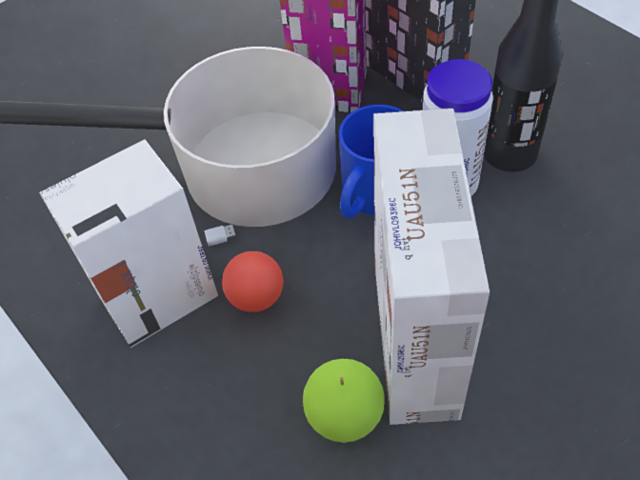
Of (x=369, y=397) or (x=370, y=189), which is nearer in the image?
(x=369, y=397)

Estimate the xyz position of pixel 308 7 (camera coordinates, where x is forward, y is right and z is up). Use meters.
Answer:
(0.756, -0.012, 0.234)

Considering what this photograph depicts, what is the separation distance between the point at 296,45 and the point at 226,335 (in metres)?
0.32

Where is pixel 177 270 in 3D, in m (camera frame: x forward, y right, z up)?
(0.667, -0.126, -0.027)

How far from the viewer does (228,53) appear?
2.614 ft

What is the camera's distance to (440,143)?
549 mm

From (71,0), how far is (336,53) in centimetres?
43.5

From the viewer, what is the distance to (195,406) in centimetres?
66.6

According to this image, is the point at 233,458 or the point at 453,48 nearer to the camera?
the point at 233,458

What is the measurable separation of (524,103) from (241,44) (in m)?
0.39

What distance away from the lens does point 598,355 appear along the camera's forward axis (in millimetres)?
669

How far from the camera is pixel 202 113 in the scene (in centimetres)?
83.0

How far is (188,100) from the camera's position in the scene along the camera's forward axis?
79.9cm

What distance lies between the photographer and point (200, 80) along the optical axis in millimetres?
801

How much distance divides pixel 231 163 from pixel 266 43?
0.20 meters

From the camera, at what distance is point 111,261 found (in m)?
0.61

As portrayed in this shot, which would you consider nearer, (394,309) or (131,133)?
(394,309)
